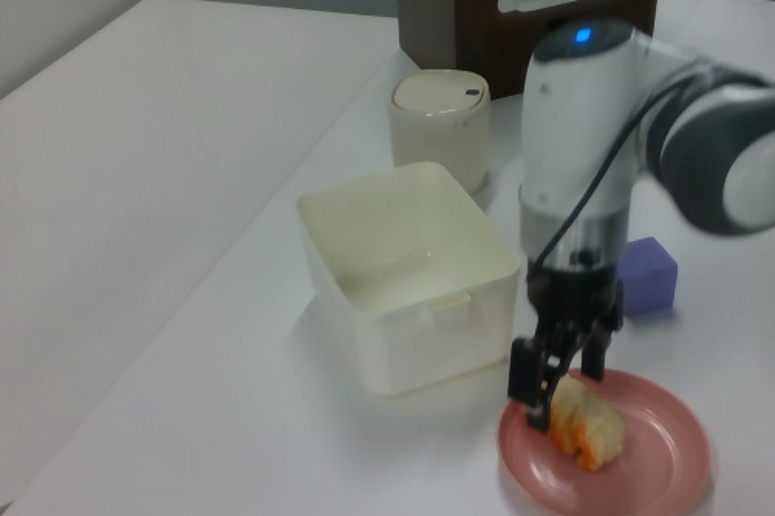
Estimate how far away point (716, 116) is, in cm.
63.6
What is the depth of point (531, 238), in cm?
75.1
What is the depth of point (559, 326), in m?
0.786
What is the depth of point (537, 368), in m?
0.773
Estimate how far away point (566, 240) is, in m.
0.729
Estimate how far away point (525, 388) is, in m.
0.801
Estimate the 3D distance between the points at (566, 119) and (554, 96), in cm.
1.9
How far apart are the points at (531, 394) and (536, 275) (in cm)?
10.0
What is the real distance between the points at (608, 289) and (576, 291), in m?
0.031
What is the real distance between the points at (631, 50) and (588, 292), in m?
0.199
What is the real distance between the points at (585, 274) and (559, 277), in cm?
2.1
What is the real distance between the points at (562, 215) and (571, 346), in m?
0.135
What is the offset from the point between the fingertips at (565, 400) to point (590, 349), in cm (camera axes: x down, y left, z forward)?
-4.5, -2.5, 1.3
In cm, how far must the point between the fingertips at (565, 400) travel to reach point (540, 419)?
5.4
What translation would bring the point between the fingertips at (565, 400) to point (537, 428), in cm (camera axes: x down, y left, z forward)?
1.7, 3.2, -4.3
